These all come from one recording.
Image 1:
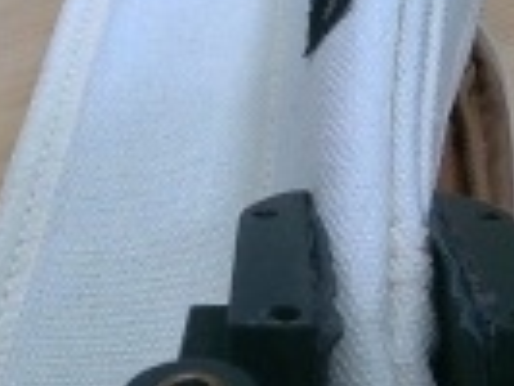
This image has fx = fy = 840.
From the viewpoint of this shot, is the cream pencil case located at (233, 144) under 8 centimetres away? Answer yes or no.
no

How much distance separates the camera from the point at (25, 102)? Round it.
22 centimetres, roughly.

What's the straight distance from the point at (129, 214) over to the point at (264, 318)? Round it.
11 centimetres

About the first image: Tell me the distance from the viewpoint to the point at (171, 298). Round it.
I'd estimate 18 centimetres.

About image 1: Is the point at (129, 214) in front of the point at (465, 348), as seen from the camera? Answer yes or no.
no

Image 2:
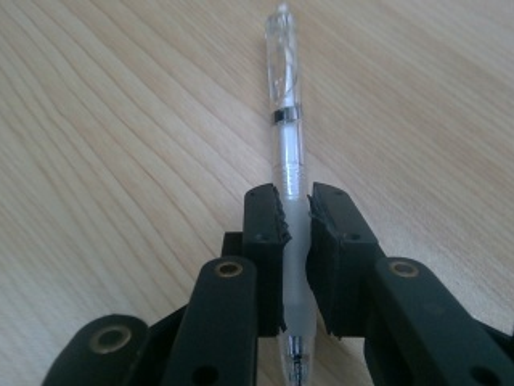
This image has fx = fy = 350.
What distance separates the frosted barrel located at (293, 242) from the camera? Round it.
Maybe 9 centimetres.

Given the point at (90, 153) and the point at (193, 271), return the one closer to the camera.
The point at (193, 271), by the look of it.

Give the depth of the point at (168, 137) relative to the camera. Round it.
About 14 centimetres from the camera.

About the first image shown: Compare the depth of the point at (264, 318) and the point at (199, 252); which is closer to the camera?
The point at (264, 318) is closer to the camera.

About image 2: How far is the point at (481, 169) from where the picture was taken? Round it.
Roughly 12 centimetres.

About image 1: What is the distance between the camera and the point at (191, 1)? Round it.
It's about 23 centimetres away.

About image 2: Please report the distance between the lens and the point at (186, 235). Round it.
I'd estimate 12 centimetres.

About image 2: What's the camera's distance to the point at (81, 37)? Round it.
It's 17 centimetres away.

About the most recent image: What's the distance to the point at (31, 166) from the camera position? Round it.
The depth is 14 centimetres.

